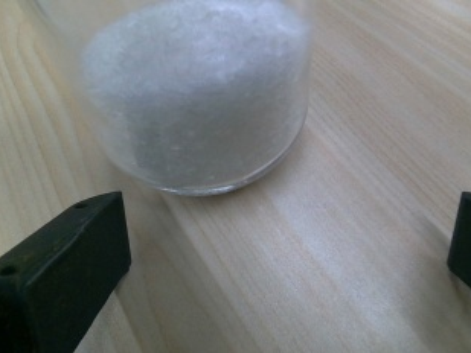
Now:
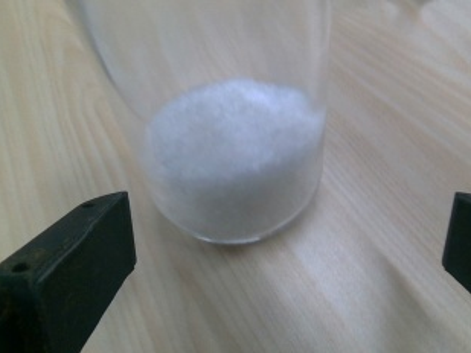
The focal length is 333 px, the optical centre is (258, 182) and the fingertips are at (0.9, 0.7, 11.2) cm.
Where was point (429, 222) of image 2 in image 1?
[430, 169]
